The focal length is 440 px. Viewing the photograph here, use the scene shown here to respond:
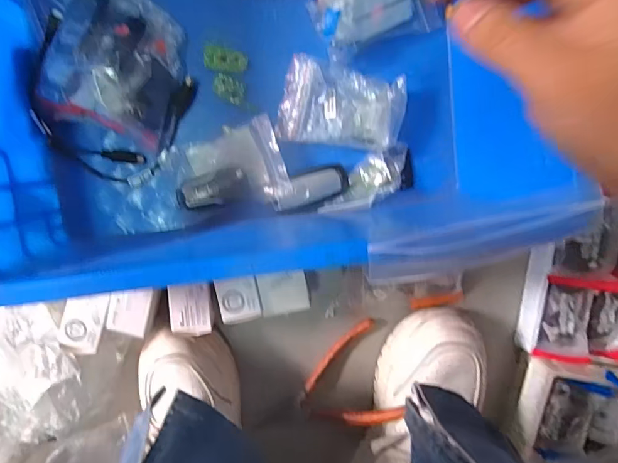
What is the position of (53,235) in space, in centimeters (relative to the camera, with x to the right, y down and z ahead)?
(-24.3, 0.4, 38.6)

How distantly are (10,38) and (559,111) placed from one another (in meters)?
0.405

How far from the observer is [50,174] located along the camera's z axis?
380 mm

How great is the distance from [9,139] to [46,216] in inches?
3.09

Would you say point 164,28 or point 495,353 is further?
point 495,353

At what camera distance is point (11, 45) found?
339 millimetres

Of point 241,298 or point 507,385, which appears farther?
point 507,385

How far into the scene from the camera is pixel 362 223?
414 millimetres

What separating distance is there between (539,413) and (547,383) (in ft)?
0.100

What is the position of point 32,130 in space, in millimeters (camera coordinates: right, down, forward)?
(-248, -91, 358)

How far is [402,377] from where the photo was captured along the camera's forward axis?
0.433 m

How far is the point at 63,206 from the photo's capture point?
39.7 cm

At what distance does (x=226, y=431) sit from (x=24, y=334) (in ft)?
0.705

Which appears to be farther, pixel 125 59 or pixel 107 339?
pixel 107 339

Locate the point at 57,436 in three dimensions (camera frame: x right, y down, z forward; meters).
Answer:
(-0.245, 0.199, 0.403)

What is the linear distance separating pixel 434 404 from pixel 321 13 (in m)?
0.321

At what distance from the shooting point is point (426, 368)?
1.368 ft

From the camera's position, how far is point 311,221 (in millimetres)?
418

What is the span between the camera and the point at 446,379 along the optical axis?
0.411 m

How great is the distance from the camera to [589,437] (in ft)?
1.508

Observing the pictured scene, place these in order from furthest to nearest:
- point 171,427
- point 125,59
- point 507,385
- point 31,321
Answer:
point 507,385
point 31,321
point 125,59
point 171,427

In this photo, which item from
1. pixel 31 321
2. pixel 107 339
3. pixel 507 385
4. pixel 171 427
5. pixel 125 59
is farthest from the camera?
pixel 507 385

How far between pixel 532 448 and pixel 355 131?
0.346m
